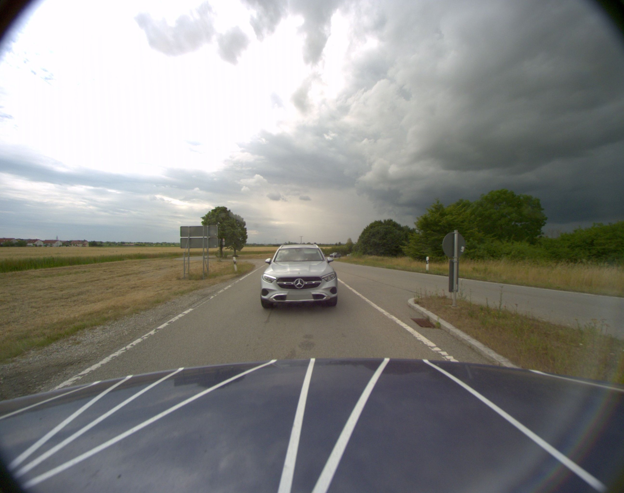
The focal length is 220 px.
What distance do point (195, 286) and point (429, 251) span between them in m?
21.2

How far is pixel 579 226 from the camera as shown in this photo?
17.5 m

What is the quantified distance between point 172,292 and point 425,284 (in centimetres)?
1068

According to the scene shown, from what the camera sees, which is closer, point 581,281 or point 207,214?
point 581,281

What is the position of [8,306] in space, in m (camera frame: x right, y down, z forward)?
(-9.70, 1.83, 6.98)

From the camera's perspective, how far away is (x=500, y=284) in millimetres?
9966

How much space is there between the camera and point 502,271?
1339 centimetres

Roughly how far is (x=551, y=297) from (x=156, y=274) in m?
20.1

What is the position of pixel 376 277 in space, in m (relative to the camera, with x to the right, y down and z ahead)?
(3.38, 1.56, 11.79)

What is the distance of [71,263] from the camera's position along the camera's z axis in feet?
66.9

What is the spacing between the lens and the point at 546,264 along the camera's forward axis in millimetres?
14302

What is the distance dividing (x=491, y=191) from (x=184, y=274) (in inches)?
1248

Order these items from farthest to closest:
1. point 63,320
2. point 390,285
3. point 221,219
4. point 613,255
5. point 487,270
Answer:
point 221,219 → point 613,255 → point 487,270 → point 390,285 → point 63,320

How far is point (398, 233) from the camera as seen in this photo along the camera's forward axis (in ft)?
131

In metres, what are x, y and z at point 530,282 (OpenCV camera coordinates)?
(10.77, 1.64, 10.87)

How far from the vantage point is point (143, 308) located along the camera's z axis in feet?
20.8

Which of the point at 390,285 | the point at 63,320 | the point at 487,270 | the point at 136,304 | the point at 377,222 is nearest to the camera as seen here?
the point at 63,320

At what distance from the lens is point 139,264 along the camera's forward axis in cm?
2070

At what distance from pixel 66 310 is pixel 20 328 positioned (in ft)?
5.20

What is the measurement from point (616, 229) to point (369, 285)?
19951 millimetres

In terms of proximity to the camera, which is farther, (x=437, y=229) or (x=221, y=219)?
(x=221, y=219)

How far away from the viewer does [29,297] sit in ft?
27.2
